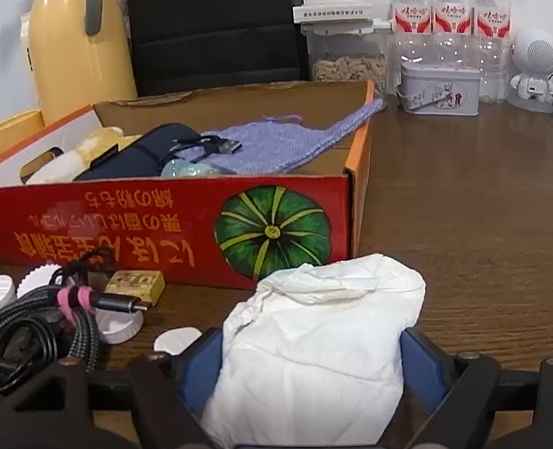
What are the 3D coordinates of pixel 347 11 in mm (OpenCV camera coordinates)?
(80, -260, 436)

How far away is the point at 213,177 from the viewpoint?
0.19 metres

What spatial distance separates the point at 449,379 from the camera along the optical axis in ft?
0.28

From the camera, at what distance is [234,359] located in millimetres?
120

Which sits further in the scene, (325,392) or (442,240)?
(442,240)

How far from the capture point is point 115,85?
18.73 inches

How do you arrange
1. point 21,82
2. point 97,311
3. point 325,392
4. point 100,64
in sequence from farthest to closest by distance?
point 21,82 → point 100,64 → point 97,311 → point 325,392

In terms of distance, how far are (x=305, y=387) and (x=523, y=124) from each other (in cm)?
50.2

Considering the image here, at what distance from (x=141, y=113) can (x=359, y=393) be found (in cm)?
41.0

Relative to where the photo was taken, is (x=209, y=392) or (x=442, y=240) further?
(x=442, y=240)

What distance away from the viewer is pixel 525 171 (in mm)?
327

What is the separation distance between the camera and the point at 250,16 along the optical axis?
0.50 m

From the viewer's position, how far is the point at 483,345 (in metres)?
0.17

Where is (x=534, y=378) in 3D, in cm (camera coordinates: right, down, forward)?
(5.9, 3.6, 7.5)

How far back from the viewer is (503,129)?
43.7cm

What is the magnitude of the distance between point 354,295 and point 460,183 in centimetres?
22.4

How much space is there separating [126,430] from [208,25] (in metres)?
0.53

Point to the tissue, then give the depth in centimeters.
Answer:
(319, 348), 11.9 centimeters
